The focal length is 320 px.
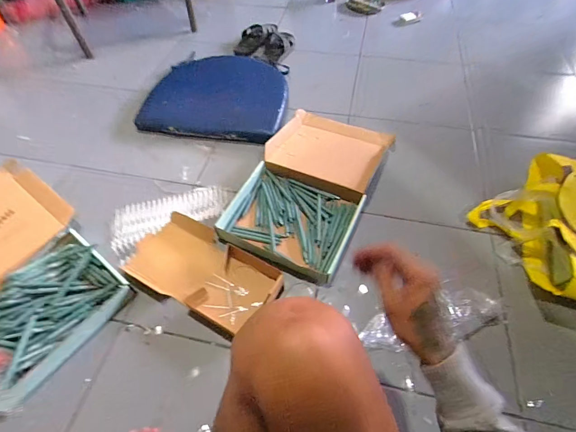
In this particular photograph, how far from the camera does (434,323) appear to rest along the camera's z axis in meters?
0.337

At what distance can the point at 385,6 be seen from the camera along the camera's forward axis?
1409 mm

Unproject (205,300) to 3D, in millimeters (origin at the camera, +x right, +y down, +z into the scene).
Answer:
(-186, 191, 711)

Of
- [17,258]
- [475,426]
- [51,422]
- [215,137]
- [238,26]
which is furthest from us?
[238,26]

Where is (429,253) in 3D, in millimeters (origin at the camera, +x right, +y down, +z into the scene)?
(428, 114, 955)

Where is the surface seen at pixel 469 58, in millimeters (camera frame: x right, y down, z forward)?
(683, -593, 1193)

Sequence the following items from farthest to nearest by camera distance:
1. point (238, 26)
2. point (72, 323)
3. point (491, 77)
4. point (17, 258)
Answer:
1. point (238, 26)
2. point (491, 77)
3. point (17, 258)
4. point (72, 323)

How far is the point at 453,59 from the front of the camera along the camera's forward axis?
120.9 cm

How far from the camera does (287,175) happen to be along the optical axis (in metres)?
0.874

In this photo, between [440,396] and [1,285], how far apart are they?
2.870 feet

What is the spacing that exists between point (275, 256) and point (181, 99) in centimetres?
66.4

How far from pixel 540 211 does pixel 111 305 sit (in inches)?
40.35

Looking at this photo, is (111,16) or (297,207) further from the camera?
(111,16)

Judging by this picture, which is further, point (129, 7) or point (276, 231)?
point (129, 7)

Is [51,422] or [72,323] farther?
[72,323]

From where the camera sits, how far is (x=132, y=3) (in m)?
1.503

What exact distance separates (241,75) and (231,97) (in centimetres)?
12.8

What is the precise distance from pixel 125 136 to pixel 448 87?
1.161 meters

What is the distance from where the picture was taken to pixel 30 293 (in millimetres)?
689

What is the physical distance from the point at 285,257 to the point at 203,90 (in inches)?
27.48

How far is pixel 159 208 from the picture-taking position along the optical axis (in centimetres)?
85.5

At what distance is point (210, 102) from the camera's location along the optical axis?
105.7 centimetres

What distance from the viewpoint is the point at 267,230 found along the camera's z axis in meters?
0.797
